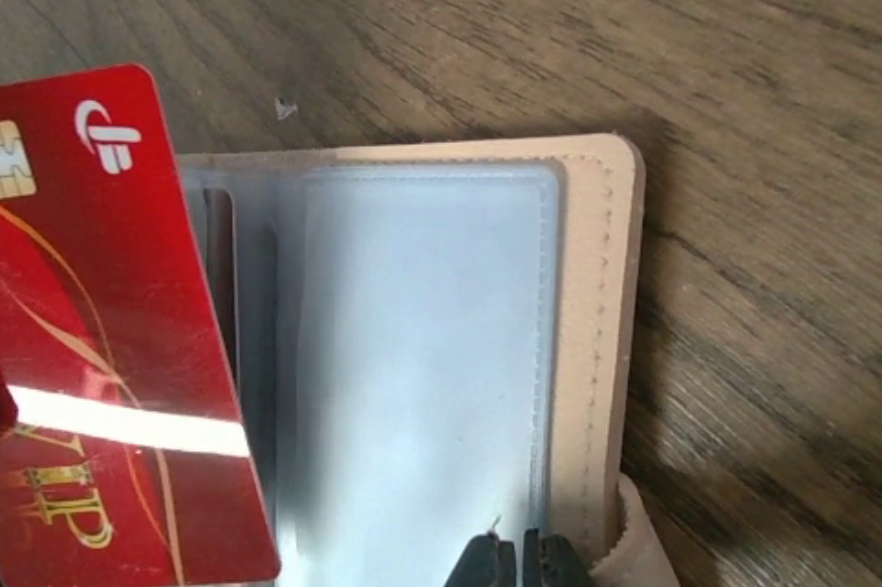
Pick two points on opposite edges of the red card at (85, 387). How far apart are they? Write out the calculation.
Physical size ~ 8.3 cm
Endpoints: (7, 87), (137, 586)
Apparent size = sqrt((137 - 7)**2 + (586 - 87)**2) = 516 px
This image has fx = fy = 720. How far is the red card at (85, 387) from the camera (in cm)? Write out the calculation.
Depth = focal length * physical size / apparent size = 720 * 8.3 / 516 = 11.6 cm
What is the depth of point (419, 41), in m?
0.114
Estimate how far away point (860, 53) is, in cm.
7.4
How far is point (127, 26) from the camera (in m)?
0.177
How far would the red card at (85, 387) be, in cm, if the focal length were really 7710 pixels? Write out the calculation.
Depth = focal length * physical size / apparent size = 7710 * 8.3 / 516 = 124.0 cm
